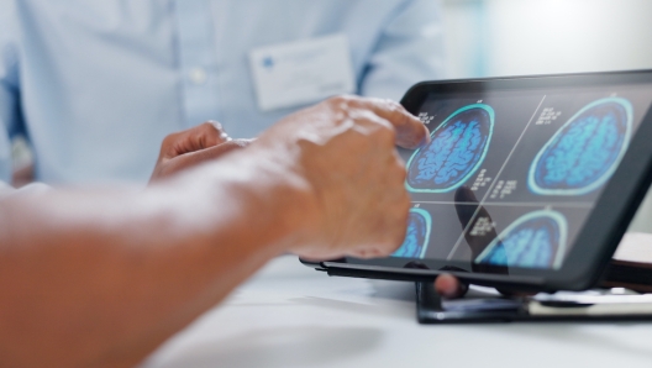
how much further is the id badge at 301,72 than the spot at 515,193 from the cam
Estimated 0.425 meters.
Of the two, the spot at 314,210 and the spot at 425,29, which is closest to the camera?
That would be the spot at 314,210.
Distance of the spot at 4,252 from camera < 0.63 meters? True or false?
true
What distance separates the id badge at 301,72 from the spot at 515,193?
approx 0.447 meters
